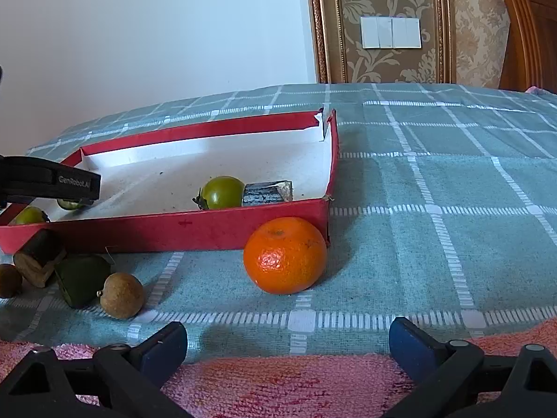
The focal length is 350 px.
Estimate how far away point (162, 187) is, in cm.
32.0
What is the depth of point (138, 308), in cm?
18.5
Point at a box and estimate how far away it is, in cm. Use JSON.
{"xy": [129, 168], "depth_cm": 37.5}
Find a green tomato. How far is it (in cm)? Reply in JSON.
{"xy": [223, 191], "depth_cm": 24.1}
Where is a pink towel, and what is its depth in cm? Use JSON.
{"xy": [352, 389], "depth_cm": 12.5}
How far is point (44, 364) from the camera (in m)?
0.070
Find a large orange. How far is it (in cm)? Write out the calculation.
Position in the image: (285, 253)
Opposite edges: (247, 271), (324, 240)
Size in the image = √((324 - 247)² + (271 - 240)²) = 83 px
Real size ≈ 4.4 cm
Depth = focal length × real size / size in the image = 350 × 4.4 / 83 = 18.6 cm
